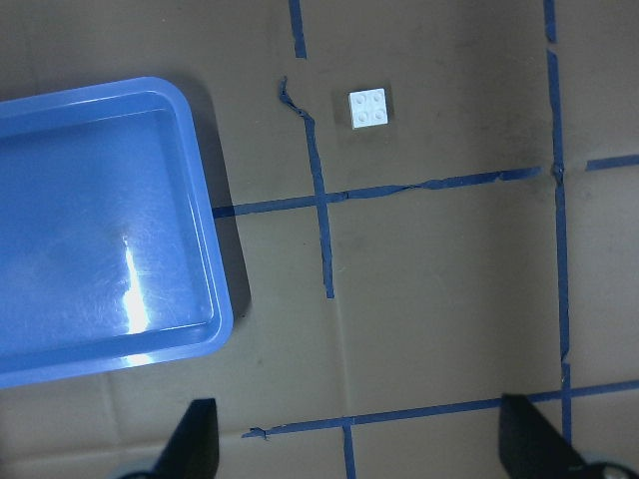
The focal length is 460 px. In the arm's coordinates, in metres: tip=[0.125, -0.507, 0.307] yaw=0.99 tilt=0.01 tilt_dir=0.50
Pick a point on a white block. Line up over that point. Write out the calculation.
White block: at (366, 104)
Where the gripper would land: (332, 266)
Gap right in the picture ~ 0.033 m
Gap up in the picture ~ 0.156 m
Picture right, in the arm's axes = (cos(yaw), sin(yaw)) = (cos(0.99), sin(0.99)) = (0.549, 0.836)
Picture up, in the arm's axes = (-sin(yaw), cos(yaw)) = (-0.836, 0.549)
Move = gap right * picture right + gap up * picture up = 0.033 * (0.549, 0.836) + 0.156 * (-0.836, 0.549) = (-0.112, 0.113) m
Target = tip + move = (0.125, -0.507) + (-0.112, 0.113) = (0.013, -0.394) m
Distance to move = sqrt((-0.112)**2 + 0.113**2) = 0.159 m
Lined up before the move (within 0.02 m)? 0.159 >= 0.02, so no
